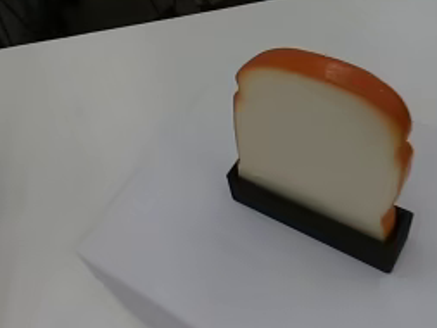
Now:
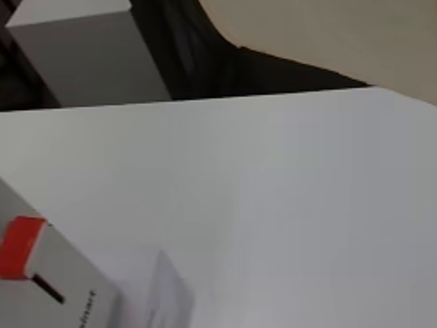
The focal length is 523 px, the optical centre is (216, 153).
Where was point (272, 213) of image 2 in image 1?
[44, 130]
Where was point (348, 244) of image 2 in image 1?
[101, 140]
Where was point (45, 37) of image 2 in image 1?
out of view
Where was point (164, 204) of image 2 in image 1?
out of view
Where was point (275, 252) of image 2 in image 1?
[47, 157]
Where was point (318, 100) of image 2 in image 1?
[80, 40]
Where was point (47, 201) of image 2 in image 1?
out of view
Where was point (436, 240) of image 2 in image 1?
[162, 126]
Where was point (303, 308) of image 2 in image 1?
[68, 190]
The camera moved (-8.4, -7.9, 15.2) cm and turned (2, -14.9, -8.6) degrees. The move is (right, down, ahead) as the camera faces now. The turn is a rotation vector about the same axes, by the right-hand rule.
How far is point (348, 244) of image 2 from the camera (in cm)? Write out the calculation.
Match in image 1: (101, 140)
Lens distortion: small
Corrected for the turn = (101, 140) rotated by (-2, 14.9, 8.6) degrees = (240, 152)
Shift in x = 240 - 348 = -108 px
Pixels from centre = 240 - 216 = 24 px
Depth = (focal length * move right - pixels from centre * move ahead) / shift = (523 * (-8.4) - 24 * 15.2) / (-108) = (-4393.2 - 364.8) / (-108) = -4758 / (-108) = 44.1 cm
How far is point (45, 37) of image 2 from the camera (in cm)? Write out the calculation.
Match in image 1: out of view, so can't triangulate
Depth ≈ 139.8 cm
